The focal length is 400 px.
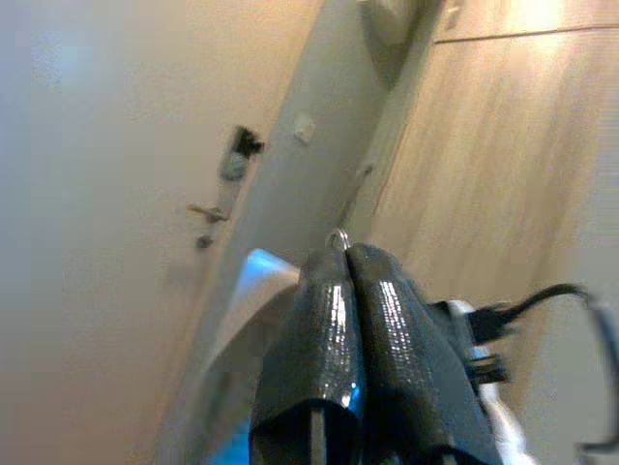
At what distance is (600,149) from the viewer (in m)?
0.811

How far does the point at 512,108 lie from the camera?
36.39 inches

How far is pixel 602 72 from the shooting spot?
0.844 m

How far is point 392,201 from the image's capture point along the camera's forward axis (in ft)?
3.413

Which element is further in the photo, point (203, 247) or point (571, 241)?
point (203, 247)

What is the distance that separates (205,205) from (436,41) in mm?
771

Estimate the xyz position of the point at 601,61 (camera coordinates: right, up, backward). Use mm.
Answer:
(628, 368, -849)

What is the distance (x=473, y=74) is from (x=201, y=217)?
0.785 meters

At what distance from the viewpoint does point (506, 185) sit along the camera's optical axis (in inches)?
35.15

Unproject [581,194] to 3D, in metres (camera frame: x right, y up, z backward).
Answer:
(0.562, 0.077, -0.813)

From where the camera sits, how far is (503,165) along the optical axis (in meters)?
0.907

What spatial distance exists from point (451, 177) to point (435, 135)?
0.419ft

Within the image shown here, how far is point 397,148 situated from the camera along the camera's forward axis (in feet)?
3.497

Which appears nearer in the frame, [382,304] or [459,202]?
[382,304]

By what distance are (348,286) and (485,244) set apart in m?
0.902

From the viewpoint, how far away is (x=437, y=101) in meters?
1.032

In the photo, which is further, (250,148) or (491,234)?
(250,148)

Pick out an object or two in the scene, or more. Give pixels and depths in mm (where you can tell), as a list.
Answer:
- ring [338, 237]
- small brass hook [205, 212]: 1015 mm
- dark fitting [243, 145]: 1071 mm
